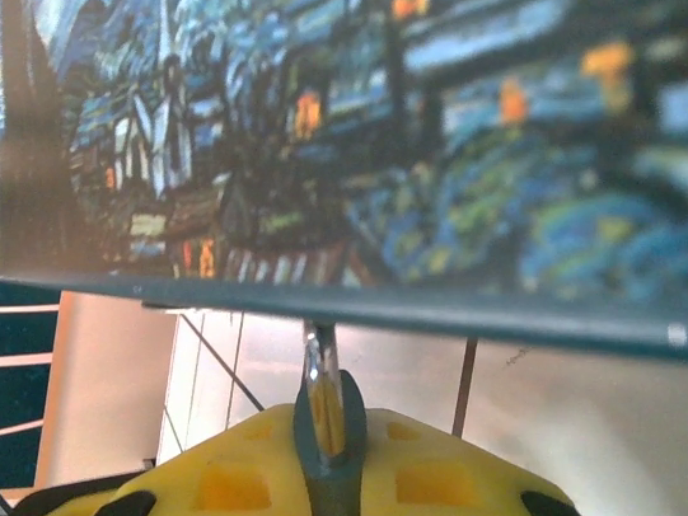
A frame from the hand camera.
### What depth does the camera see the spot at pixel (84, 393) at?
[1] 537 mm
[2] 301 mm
[1] 537 mm

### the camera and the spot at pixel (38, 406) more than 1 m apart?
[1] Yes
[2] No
[2] No

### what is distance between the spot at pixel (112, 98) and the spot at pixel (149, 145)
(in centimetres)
1.2 cm

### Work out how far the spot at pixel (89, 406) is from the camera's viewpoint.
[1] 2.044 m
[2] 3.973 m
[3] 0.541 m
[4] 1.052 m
[3] 0.541 m

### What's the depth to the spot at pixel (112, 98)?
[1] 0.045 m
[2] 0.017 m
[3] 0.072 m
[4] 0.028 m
[3] 0.072 m

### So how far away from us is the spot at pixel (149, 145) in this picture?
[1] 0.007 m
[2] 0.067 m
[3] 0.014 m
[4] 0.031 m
[2] 0.067 m

